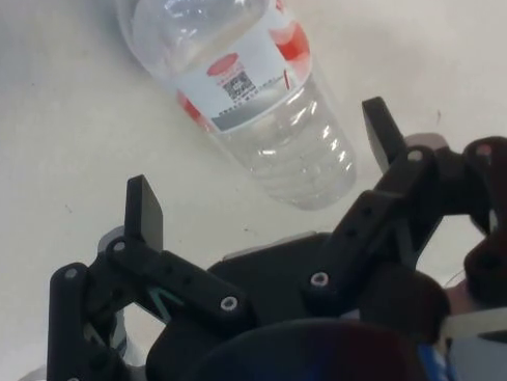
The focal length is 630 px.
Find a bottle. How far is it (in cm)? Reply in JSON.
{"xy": [224, 45], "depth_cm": 25.3}
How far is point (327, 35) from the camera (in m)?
0.34
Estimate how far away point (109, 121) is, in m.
0.36
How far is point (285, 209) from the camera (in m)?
0.49
